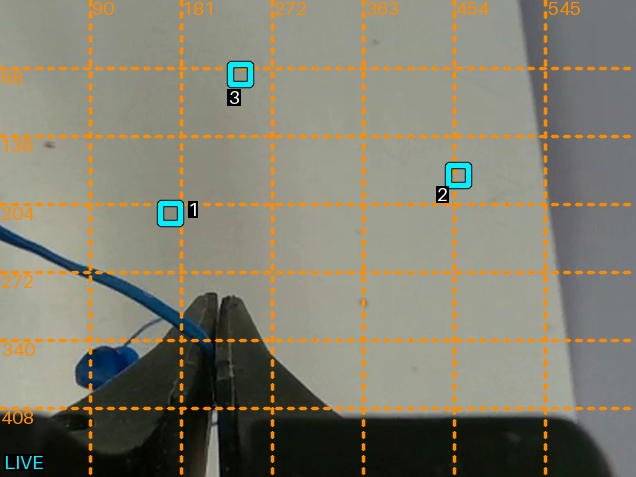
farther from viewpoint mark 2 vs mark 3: Mark 2
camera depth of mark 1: 41.3 centimeters
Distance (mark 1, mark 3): 11.4 centimeters
